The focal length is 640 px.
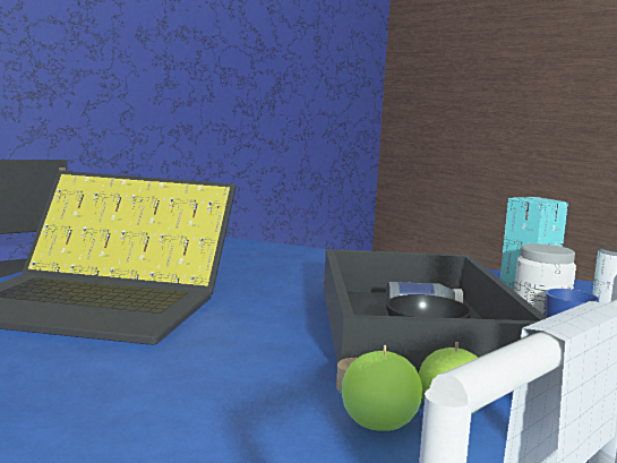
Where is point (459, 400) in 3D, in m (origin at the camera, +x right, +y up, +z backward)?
(0.063, -0.070, -0.265)

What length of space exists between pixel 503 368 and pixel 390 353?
371 millimetres

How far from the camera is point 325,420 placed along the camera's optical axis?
0.662 m

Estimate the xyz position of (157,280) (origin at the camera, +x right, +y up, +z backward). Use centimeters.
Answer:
(-24.7, -8.0, -107.6)

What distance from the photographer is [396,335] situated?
76.0cm

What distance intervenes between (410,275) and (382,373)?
0.523 meters

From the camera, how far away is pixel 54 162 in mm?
2586

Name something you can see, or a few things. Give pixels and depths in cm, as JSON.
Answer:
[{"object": "laptop", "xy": [110, 260], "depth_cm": 110.2}]

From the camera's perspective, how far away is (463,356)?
667mm

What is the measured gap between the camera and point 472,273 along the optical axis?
1.072 metres

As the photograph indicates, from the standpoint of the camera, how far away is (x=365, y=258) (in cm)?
111.9

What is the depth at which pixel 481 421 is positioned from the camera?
26.44 inches

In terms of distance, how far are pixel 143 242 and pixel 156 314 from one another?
0.210 m

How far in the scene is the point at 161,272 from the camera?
3.549 ft

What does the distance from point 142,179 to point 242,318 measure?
35.7cm
